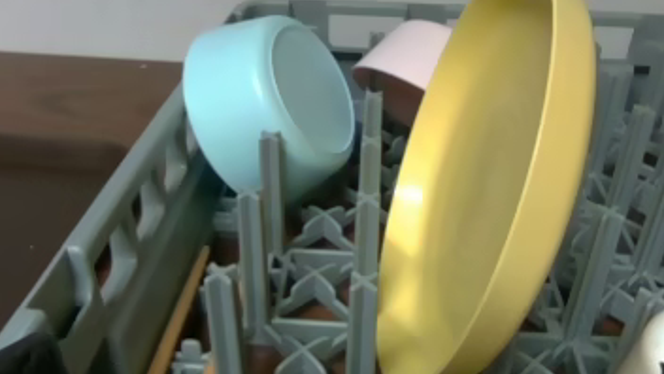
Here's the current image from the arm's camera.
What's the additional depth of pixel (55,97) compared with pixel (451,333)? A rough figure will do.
Taking pixel (451,333) as the reference, pixel (55,97) is farther away by 0.29 meters.
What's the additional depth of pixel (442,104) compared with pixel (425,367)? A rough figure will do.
Taking pixel (425,367) as the reference, pixel (442,104) is farther away by 0.07 meters.
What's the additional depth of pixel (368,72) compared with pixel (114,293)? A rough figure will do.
Taking pixel (114,293) as the reference, pixel (368,72) is farther away by 0.12 meters.
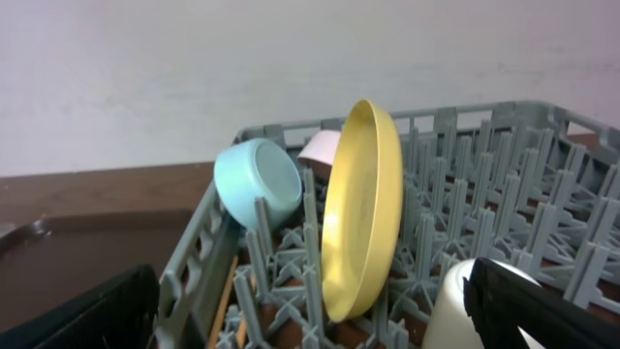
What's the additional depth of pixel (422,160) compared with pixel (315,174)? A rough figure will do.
Taking pixel (315,174) as the reference, pixel (422,160) is farther away by 0.07 meters.
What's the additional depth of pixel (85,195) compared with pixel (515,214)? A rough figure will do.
Taking pixel (515,214) as the reference, pixel (85,195) is farther away by 0.21 meters.
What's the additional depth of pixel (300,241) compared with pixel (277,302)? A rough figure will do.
Taking pixel (277,302) as the reference, pixel (300,241) is farther away by 0.07 meters.
